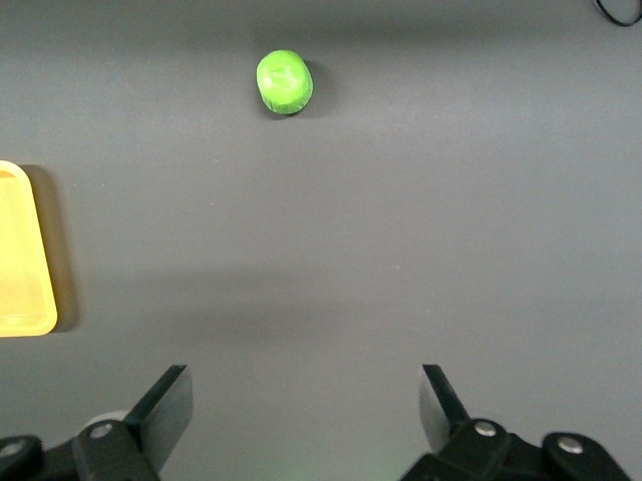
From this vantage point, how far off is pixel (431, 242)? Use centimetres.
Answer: ~57.7 centimeters
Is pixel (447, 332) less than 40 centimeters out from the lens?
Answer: no
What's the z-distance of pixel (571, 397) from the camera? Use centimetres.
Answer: ~62.6 centimeters
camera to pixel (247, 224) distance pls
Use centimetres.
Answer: ~57.9 centimeters
